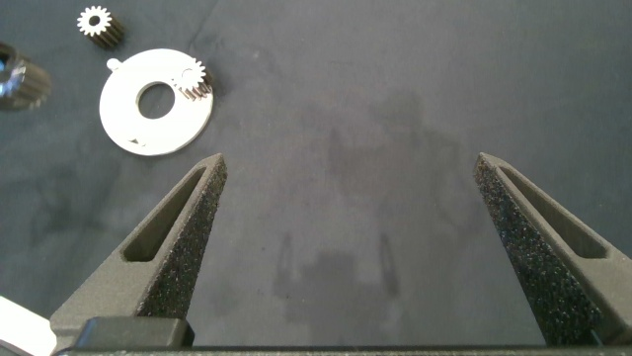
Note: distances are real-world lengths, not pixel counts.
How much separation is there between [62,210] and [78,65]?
0.625ft

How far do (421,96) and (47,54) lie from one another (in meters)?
0.490

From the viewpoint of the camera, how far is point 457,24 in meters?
0.410

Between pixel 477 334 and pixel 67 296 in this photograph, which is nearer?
pixel 477 334

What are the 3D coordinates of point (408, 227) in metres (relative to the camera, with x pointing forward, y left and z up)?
(0.358, -0.098, -0.055)

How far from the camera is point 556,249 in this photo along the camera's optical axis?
0.079 metres

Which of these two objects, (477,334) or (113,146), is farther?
(113,146)

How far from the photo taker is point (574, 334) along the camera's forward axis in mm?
75

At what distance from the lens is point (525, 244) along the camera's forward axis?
0.091 meters

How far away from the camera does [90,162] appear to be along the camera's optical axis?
38.9 cm

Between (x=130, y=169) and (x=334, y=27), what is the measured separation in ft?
1.018

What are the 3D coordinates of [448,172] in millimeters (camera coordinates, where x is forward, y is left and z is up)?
(370, -148, 7)

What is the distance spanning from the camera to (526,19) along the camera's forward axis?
40.9 cm

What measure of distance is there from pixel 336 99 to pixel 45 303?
0.403m

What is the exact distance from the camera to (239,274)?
35.4cm

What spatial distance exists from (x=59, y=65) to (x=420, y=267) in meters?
0.519

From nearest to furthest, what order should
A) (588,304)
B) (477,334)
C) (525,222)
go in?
(588,304) → (525,222) → (477,334)

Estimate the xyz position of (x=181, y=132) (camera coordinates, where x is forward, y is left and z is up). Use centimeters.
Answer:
(38.7, 16.9, 5.6)

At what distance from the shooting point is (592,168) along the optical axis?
36.5cm

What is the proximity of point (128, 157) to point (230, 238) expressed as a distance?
16.3cm

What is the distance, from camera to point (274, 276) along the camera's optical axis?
1.156ft

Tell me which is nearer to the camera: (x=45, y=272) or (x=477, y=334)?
(x=477, y=334)

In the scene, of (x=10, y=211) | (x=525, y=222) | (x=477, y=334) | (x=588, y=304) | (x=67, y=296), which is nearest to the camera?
(x=588, y=304)
